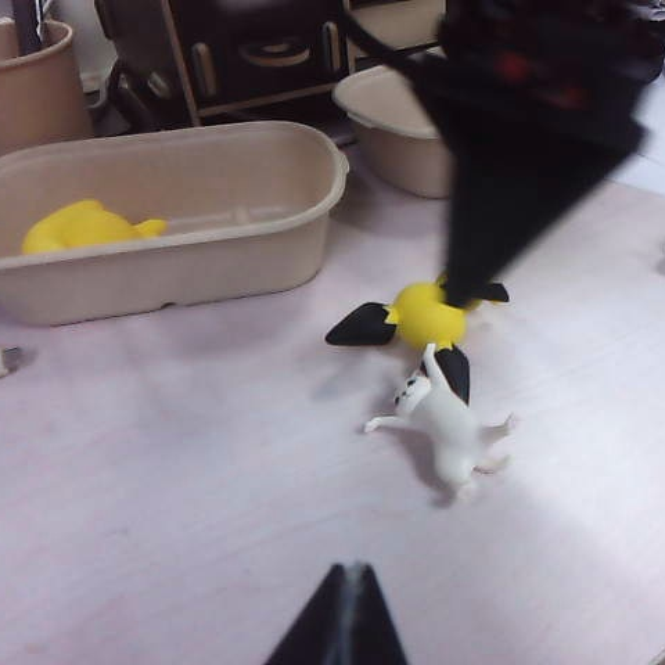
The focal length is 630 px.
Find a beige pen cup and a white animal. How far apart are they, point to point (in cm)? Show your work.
Beige pen cup: pixel (21, 100), depth ≈ 32.1 cm
White animal: pixel (430, 409), depth ≈ 23.4 cm
Gap in the image plane ≈ 25.3 cm
Depth gap = 32.1 − 23.4 = 8.7 cm
Distance = √(gap in the image plane² + depth gap²) = √(25.3² + 8.7²) = 26.8 cm
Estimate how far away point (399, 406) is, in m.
0.243
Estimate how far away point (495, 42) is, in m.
0.147
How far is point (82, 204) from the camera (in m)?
0.304
